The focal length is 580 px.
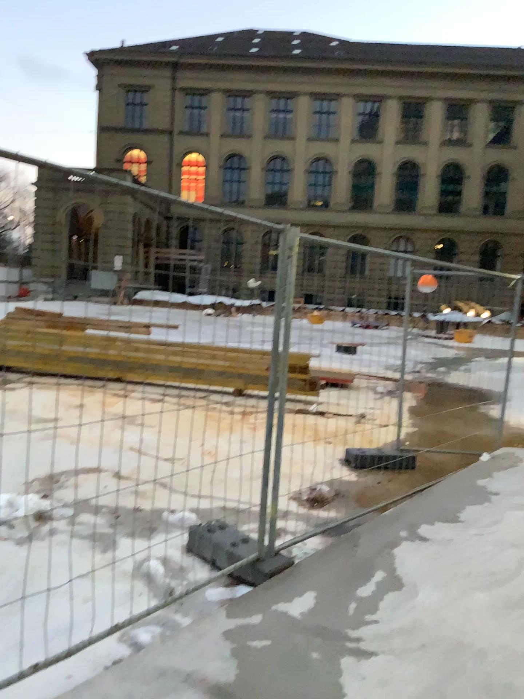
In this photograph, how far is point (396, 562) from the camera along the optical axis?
3.29 metres

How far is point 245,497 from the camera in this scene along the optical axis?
3.08 meters

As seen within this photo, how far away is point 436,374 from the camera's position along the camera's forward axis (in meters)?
4.64

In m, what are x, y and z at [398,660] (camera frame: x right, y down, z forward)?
(0.58, 1.35, 2.45)

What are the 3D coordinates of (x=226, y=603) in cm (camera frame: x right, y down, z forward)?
(-17, 129, 286)

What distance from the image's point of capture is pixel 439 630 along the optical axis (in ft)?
8.74

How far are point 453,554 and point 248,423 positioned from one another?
150cm

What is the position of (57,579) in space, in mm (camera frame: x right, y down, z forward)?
(-1056, 1229, 3008)

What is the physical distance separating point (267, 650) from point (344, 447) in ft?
5.08

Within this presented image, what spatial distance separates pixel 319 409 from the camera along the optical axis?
3.56m

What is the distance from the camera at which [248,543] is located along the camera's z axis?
320cm

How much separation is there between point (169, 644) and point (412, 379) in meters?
2.62

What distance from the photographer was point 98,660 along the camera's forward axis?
7.95 feet

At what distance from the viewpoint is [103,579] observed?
3.05 metres

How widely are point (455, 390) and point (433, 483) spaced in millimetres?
812

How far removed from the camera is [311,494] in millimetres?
3602

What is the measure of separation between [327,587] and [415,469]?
6.05 ft
